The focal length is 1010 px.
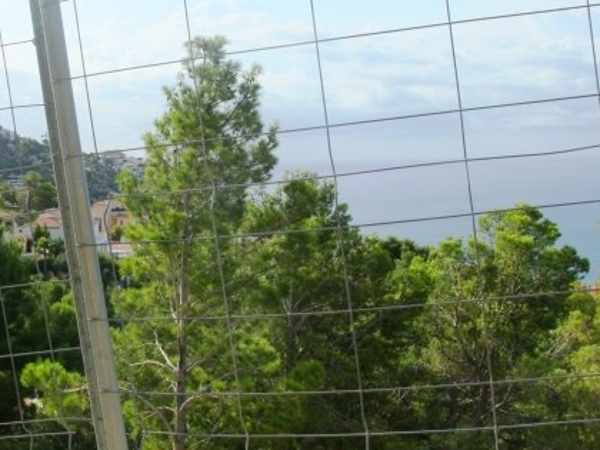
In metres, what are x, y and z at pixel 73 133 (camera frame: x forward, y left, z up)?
(2.04, 0.47, 0.19)

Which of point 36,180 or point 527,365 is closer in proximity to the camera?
point 36,180

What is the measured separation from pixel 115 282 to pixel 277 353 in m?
7.35

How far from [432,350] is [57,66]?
11207 millimetres

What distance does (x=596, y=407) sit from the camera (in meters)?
12.5

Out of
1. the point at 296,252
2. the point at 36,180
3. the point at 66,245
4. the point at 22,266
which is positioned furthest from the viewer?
the point at 296,252

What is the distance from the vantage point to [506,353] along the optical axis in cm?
1279

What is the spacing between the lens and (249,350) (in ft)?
32.6

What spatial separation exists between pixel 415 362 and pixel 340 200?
10.3 m

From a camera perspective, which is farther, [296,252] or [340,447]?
[340,447]

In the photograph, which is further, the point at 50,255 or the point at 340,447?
the point at 340,447

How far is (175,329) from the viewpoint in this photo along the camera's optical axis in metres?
8.61

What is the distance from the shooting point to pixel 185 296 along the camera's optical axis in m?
8.91

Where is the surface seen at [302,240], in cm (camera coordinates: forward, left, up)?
(857, -1, -13)

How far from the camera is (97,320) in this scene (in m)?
2.05

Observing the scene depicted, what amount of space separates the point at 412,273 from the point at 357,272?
2146 mm

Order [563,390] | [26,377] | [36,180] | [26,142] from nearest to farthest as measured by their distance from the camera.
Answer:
[26,142] → [36,180] → [26,377] → [563,390]

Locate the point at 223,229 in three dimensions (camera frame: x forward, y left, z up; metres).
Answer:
(8.31, 0.64, -0.04)

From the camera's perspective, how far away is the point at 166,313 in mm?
8347

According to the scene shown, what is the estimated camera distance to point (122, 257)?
881 cm

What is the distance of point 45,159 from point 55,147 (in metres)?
0.39

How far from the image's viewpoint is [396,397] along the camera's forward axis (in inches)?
512

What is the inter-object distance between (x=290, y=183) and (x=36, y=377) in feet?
25.2
